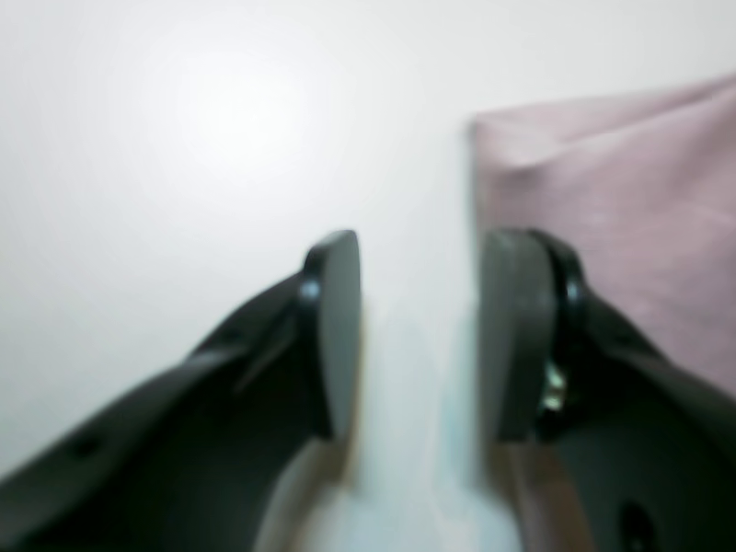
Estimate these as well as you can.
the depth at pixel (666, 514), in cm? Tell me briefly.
Somewhere near 6.2 centimetres.

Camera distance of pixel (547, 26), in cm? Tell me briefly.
About 13.9 centimetres from the camera.

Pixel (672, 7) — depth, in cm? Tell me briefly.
Its depth is about 14.5 centimetres.

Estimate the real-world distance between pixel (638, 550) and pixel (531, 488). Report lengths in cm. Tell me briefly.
Around 5.1 centimetres, point to point.

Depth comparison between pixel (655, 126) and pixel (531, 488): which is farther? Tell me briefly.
I think pixel (655, 126).

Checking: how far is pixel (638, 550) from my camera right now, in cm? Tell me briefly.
Pixel (638, 550) sits about 6.8 centimetres away.

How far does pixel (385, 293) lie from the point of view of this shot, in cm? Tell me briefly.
Close to 12.4 centimetres.

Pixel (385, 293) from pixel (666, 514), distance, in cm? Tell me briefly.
7.7 centimetres

